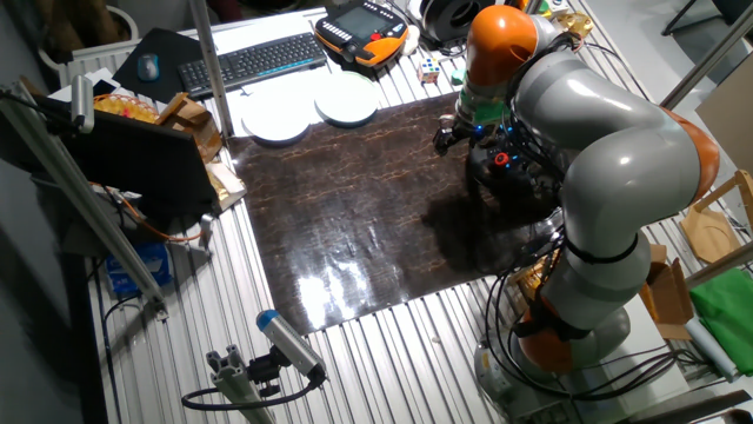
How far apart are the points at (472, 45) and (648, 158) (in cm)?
42.6
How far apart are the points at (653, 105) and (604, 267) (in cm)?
25.1
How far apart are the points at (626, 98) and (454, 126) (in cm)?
47.4
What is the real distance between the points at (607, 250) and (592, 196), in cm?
10.6
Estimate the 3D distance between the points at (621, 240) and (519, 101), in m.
0.29
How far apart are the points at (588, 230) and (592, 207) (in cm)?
4.4
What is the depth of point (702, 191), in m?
0.72
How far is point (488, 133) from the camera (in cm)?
129.7
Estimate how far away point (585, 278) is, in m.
0.85
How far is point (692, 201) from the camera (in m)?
0.73
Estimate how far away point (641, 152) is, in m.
0.70
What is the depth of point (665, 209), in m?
0.71
